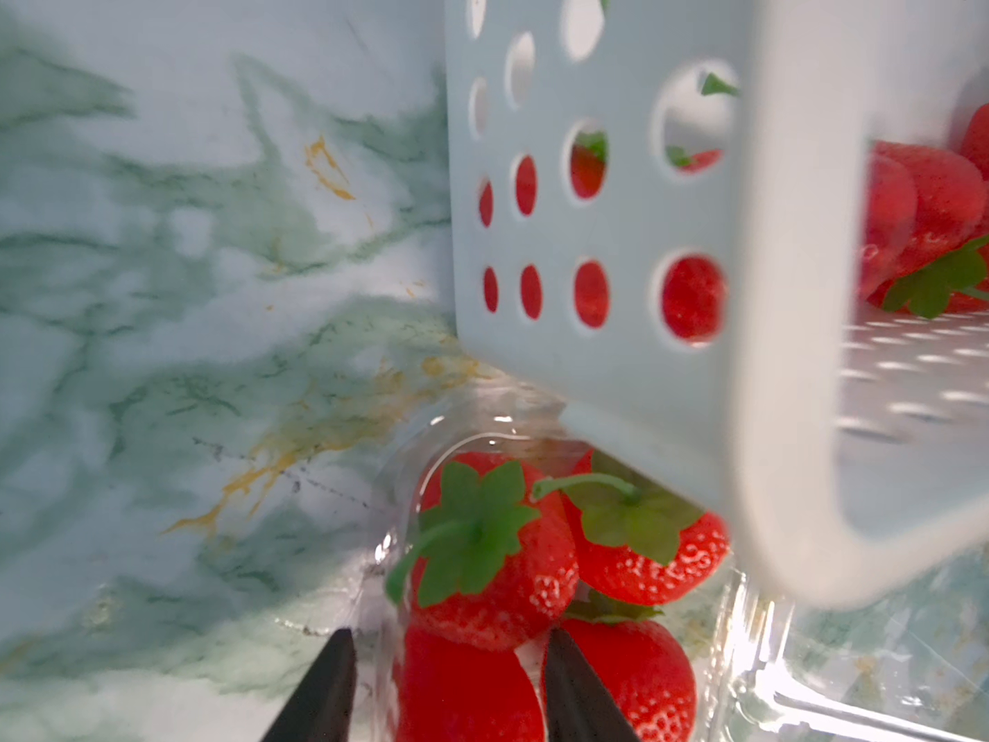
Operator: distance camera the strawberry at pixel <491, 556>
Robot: The camera is 98 mm from the strawberry at pixel <491, 556>.
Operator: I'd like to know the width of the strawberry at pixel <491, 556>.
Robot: The strawberry at pixel <491, 556>: about 36 mm.
